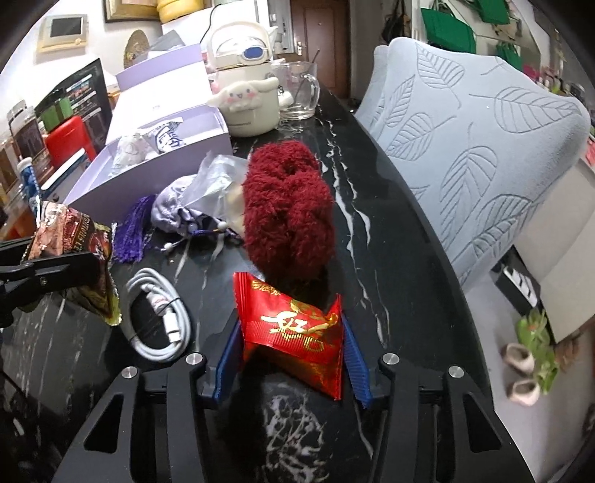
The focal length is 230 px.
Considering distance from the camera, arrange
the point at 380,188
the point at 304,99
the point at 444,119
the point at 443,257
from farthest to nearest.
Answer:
the point at 304,99 > the point at 444,119 > the point at 380,188 > the point at 443,257

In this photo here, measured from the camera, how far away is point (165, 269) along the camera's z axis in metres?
0.164

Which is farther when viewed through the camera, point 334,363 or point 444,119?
point 444,119

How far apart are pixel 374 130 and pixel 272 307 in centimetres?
48.0

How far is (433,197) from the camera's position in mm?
286

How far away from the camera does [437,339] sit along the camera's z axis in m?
0.116

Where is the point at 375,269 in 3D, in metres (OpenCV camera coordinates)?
(0.057, 0.011, 0.153)

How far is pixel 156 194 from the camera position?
19.6 cm

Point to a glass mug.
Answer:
(301, 93)

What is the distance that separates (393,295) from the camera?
0.457 ft

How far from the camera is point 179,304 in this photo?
132 mm

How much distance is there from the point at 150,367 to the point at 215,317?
0.192 ft

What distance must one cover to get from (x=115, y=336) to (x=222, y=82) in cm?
32.1

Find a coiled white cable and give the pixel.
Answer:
(160, 320)

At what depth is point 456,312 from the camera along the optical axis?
0.126m

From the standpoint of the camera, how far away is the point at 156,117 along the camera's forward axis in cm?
30.4

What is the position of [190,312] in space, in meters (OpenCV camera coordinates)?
(-0.069, 0.040, 0.139)

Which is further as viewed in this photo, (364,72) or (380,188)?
(364,72)

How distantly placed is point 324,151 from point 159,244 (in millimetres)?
221
